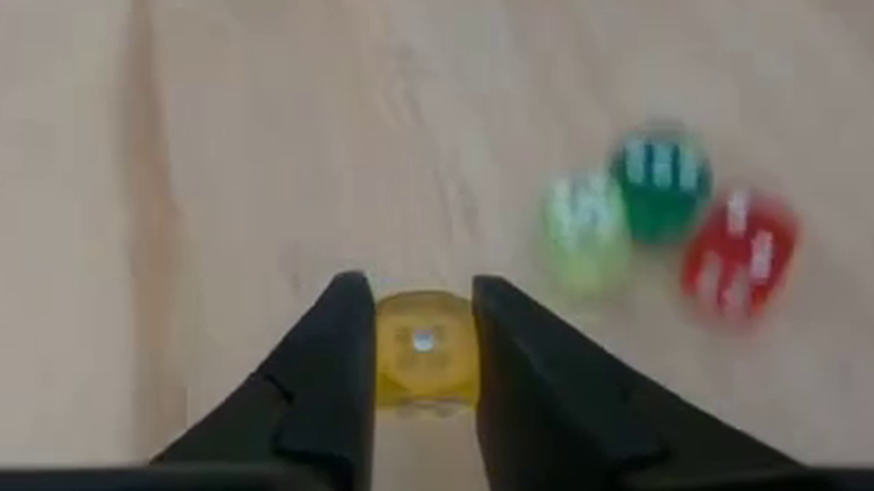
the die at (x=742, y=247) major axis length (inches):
0.8
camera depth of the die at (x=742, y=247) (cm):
12.5
